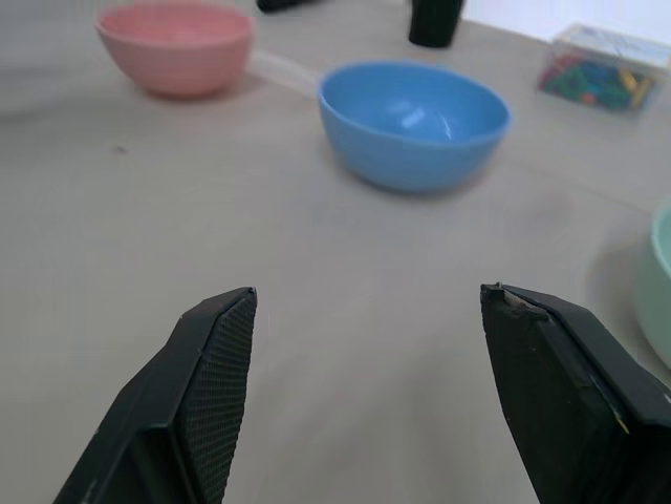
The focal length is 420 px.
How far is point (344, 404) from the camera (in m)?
0.158
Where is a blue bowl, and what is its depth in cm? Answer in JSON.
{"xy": [413, 123], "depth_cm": 33.8}
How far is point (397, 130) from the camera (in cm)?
33.5
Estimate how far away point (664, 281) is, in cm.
17.8
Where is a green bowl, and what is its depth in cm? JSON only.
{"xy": [661, 276], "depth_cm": 18.0}
